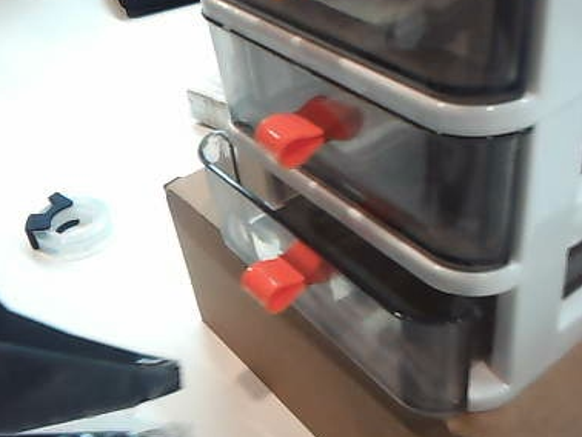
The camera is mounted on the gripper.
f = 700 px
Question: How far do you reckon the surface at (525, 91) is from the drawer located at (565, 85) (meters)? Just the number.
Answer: 0.011

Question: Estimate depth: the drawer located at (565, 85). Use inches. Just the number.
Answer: 6.0

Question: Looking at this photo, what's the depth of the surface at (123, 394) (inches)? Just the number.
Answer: 8.8

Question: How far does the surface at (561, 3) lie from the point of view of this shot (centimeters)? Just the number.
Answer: 13.7

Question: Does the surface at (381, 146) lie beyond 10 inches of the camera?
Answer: no

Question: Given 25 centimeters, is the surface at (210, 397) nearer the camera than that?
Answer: no

